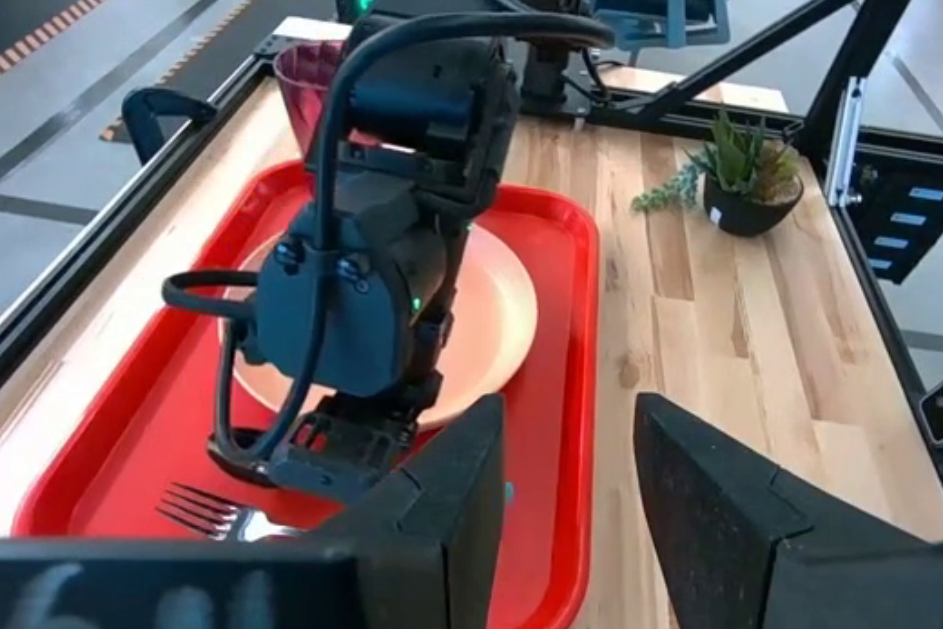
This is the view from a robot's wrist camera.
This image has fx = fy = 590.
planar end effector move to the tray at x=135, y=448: 11.2 in left and 6.6 in down
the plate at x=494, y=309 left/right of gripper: Left
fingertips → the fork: 14.3 in
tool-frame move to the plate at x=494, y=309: 1.5 in left, 4.4 in down and 15.6 in forward
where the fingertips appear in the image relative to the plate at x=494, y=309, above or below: Below
